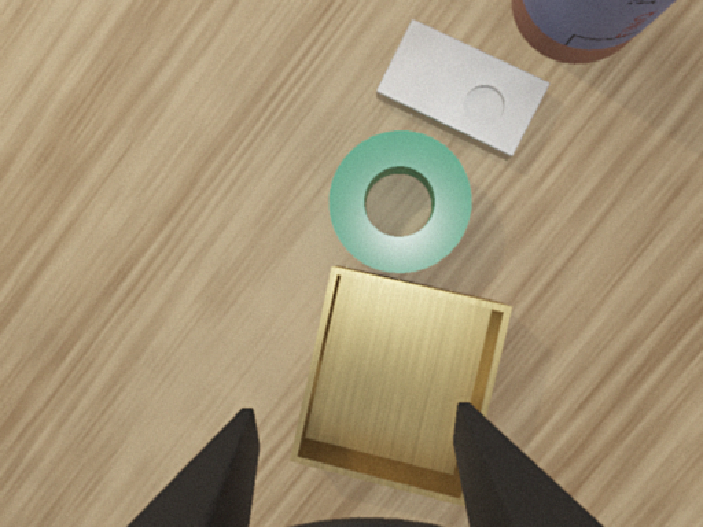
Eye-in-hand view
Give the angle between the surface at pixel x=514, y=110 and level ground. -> 0°
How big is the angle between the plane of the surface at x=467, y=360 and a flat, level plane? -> 0°
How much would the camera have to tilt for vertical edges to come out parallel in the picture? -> 85°
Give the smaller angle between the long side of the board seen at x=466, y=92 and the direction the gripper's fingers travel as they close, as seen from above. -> 28°
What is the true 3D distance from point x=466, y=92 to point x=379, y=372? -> 13.9cm
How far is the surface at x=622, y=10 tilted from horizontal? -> 90°
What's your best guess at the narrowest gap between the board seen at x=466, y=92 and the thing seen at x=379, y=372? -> 6.7cm
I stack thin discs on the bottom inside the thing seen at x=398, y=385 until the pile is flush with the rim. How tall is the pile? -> 2.2cm
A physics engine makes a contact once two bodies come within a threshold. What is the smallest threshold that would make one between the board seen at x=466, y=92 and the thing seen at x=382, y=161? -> 1.1cm
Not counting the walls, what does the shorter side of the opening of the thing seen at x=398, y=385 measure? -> 7.4cm
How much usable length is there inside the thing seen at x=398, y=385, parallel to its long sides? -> 8.4cm
